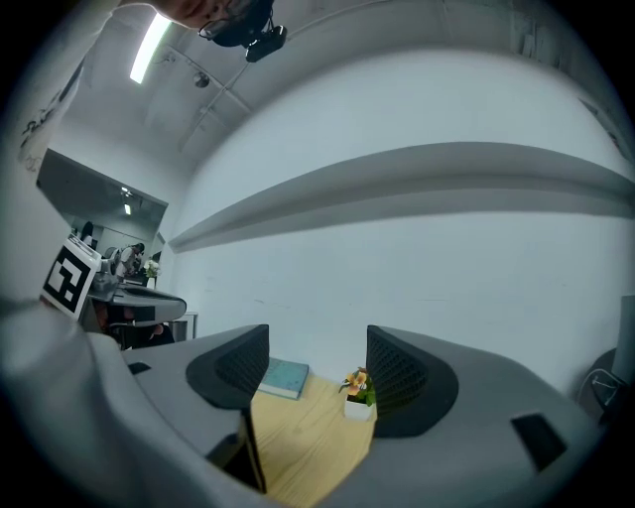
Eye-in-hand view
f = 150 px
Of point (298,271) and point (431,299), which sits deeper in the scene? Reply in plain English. As for point (298,271) and point (431,299), the farther away is point (298,271).
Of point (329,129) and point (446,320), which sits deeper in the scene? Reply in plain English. As for point (329,129) and point (446,320), the farther away is point (329,129).
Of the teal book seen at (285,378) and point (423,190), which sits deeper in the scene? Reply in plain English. As for the teal book seen at (285,378) and point (423,190), the farther away is point (423,190).
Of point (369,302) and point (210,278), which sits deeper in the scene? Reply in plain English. As for point (369,302) and point (210,278), the farther away is point (210,278).
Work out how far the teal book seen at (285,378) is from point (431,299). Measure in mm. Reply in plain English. Going straight from the teal book seen at (285,378) to point (431,299) covers 513 millimeters.
